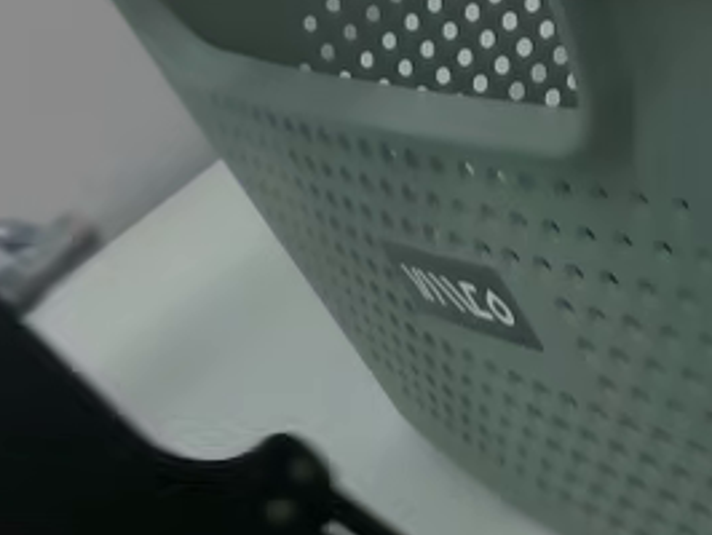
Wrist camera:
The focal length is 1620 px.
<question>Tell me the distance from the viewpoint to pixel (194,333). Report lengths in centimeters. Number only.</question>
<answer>66.3</answer>
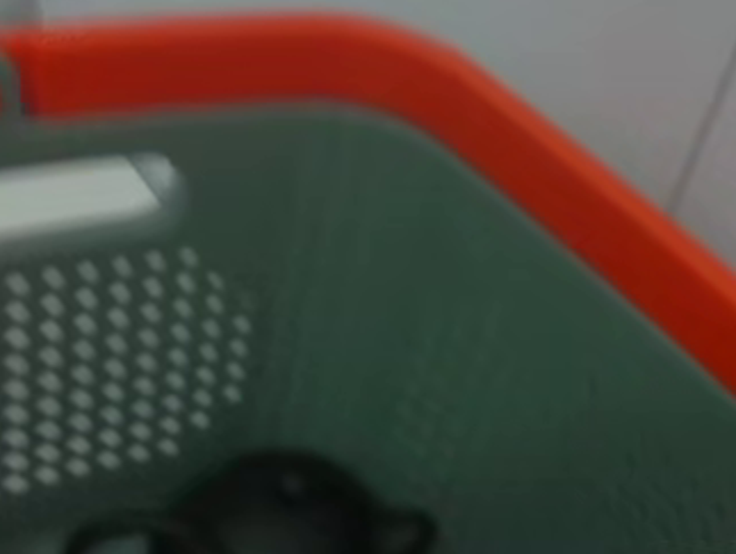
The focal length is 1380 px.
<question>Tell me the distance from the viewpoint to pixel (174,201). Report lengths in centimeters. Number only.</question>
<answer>39.0</answer>
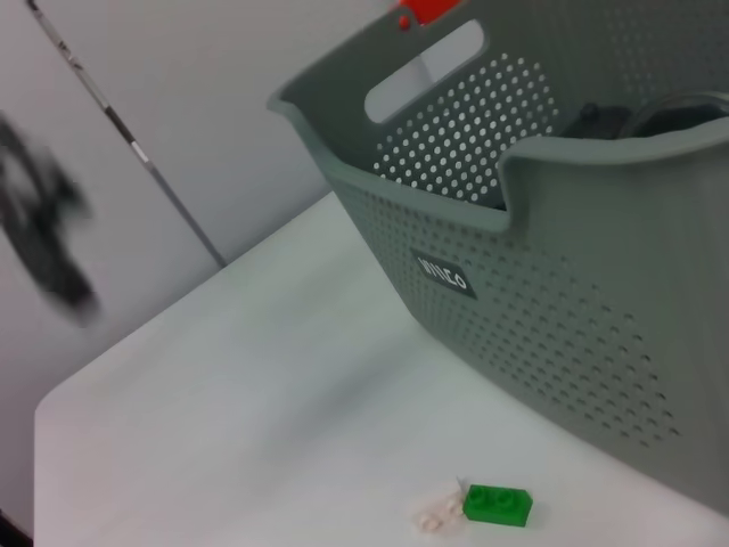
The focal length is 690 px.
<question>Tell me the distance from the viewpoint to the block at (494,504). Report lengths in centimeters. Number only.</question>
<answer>34.6</answer>
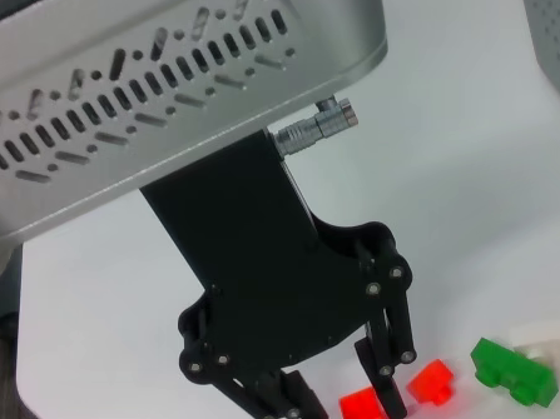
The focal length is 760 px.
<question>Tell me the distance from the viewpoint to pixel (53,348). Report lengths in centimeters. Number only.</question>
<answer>42.8</answer>
